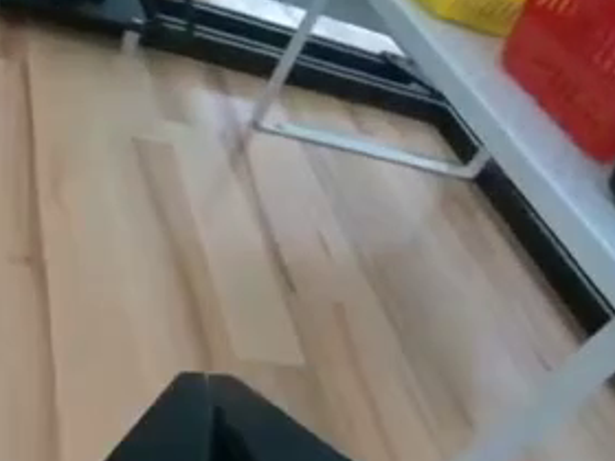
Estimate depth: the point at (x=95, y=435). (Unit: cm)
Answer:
27 cm
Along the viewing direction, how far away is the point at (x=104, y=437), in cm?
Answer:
27 cm
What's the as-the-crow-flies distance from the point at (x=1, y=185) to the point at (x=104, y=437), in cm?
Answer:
16 cm
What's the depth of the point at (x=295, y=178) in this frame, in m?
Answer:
0.51 m
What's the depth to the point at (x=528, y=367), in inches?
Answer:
19 in
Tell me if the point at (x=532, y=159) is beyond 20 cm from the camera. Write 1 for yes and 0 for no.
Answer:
1
